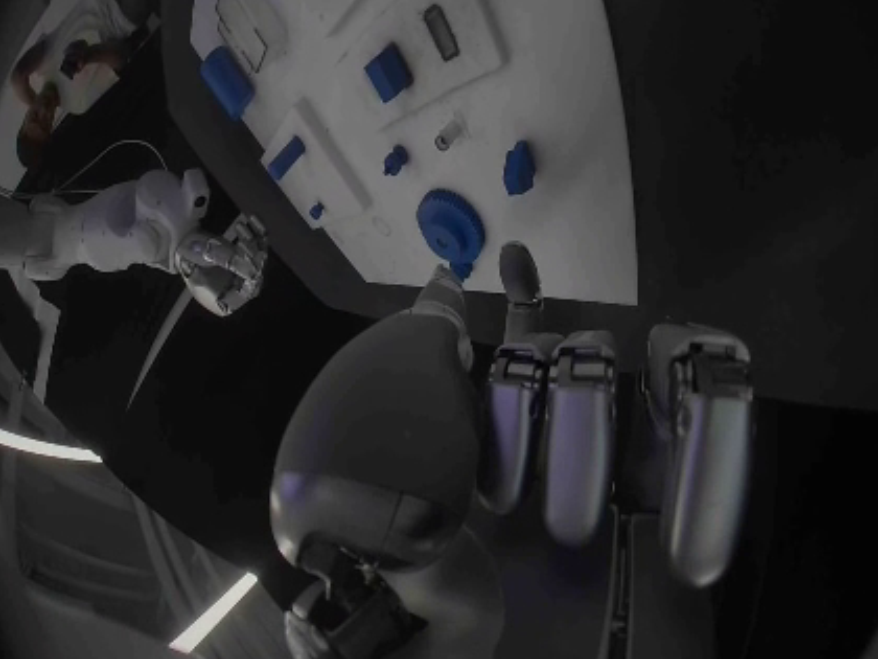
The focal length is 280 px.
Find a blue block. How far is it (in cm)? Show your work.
Position in the image: (389, 74)
Edges: (379, 54), (399, 94)
Size in the image = √((399 − 379)² + (94 − 54)²) = 45 px
Real size ≈ 2.2 cm
Depth = focal length × real size ÷ size in the image = 280 × 2.2 ÷ 45 = 13.7 cm
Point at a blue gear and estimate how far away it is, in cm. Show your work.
Position in the image: (448, 222)
Edges: (432, 251), (474, 209)
Size in the image = √((474 − 432)² + (251 − 209)²) = 59 px
Real size ≈ 4.8 cm
Depth = focal length × real size ÷ size in the image = 280 × 4.8 ÷ 59 = 22.8 cm
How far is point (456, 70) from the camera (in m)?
0.132
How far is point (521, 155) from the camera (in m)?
0.150
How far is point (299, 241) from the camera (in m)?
0.477
